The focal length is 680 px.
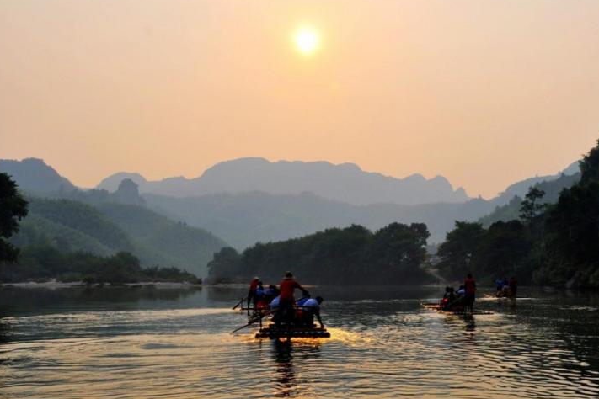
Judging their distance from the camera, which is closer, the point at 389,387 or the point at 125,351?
the point at 389,387

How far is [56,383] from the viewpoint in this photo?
847 inches

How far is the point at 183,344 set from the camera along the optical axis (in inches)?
1261

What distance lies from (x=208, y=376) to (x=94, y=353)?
9084 mm

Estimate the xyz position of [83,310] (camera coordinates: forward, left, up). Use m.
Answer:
(62.73, 20.06, -10.31)

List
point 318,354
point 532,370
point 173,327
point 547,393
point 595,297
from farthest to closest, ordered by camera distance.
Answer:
1. point 595,297
2. point 173,327
3. point 318,354
4. point 532,370
5. point 547,393

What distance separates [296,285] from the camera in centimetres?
3469

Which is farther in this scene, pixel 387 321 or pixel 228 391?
pixel 387 321

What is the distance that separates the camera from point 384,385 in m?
20.2

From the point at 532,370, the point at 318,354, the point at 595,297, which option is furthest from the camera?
the point at 595,297

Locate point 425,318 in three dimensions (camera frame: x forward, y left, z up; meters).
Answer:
(47.17, -8.75, -8.32)

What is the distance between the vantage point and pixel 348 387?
1996 centimetres

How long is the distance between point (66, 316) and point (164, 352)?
26706mm

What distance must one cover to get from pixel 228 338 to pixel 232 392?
15.3 meters

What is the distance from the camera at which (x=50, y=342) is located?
3365 cm

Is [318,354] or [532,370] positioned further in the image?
[318,354]

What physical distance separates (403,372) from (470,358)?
4.65 meters

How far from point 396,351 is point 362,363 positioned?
390cm

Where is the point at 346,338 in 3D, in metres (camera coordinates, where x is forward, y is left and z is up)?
(33.58, -2.34, -6.93)

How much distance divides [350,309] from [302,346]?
31588 millimetres

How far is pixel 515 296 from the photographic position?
72128 millimetres

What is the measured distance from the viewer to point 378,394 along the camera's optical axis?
18996 mm

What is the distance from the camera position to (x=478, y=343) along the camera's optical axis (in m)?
31.3
